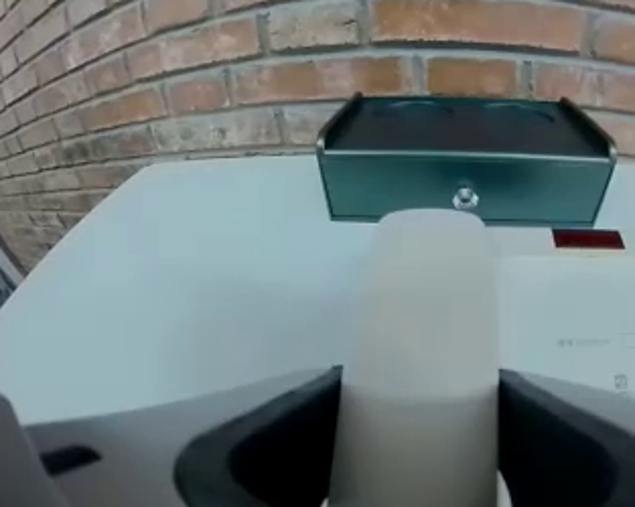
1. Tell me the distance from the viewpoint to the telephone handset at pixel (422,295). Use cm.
10.4 cm from the camera.
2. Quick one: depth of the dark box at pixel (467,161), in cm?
Close to 20.2 cm.
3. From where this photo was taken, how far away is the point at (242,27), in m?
0.327 m or so.
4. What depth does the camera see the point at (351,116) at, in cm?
Roughly 28.8 cm from the viewpoint.
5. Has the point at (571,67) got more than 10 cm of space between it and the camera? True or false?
True.
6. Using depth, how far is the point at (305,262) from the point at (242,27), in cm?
I'd say 29.7 cm.
